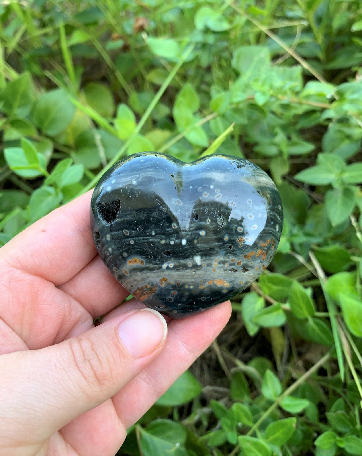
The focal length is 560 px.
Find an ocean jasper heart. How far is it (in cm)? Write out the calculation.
Position in the image: (186, 229)
Endpoints: (91, 227), (281, 229)
Apparent size = sqrt((281 - 91)^2 + (229 - 227)^2) = 190 px
Actual size: about 6.1 cm
Distance from the camera = focal length * actual size / apparent size = 560 * 6.1 / 190 = 18.0 cm
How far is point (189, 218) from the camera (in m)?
0.181
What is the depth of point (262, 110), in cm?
21.7
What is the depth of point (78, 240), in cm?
20.7
